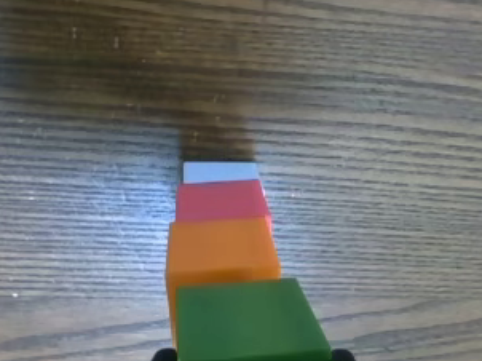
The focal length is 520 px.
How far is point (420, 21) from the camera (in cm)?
17.4
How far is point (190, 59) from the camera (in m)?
0.170
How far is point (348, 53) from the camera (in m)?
0.175
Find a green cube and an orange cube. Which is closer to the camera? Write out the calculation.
Green cube: pixel (254, 349), depth: about 8.7 cm
Orange cube: pixel (222, 251), depth: about 12.3 cm
Comparison: 8.7 < 12.3
Closer to the camera: green cube
